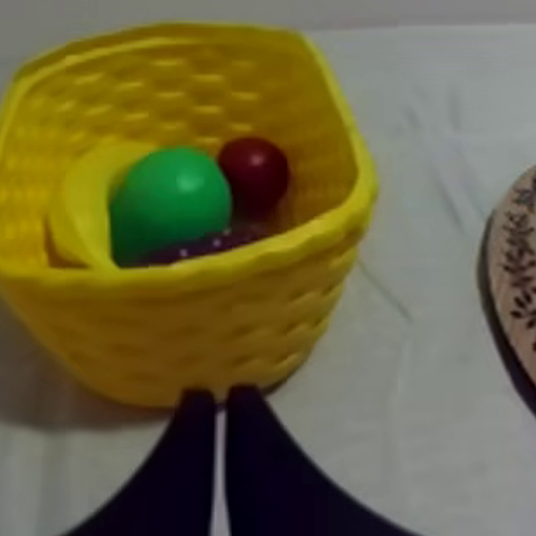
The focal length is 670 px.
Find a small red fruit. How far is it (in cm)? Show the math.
Position in the image: (255, 172)
Edges: (246, 137), (269, 219)
Apparent span = √((269 − 246)² + (219 − 137)²) = 85 px
Physical span ≈ 5.2 cm
Distance from the camera = focal length × physical span / apparent span = 670 × 5.2 / 85 = 41.0 cm
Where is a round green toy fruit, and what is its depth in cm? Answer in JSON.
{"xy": [170, 201], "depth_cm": 36.3}
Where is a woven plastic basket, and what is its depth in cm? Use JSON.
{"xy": [177, 319], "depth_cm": 25.2}
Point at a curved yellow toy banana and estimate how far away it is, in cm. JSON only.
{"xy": [76, 206], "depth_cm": 38.5}
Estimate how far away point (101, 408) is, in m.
0.320
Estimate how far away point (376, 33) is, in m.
0.630
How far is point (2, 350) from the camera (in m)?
0.357
